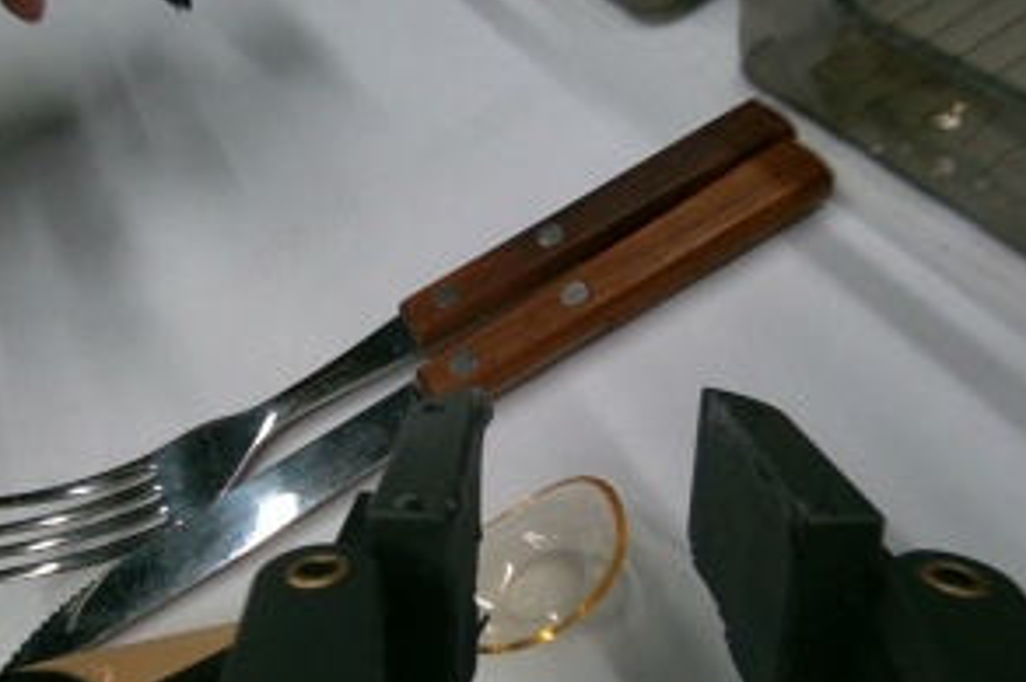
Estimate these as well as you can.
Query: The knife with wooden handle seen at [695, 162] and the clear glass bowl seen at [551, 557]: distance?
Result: roughly 9.3 cm
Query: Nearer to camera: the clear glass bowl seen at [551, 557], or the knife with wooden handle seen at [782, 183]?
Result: the clear glass bowl
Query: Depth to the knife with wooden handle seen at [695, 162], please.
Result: roughly 16.9 cm
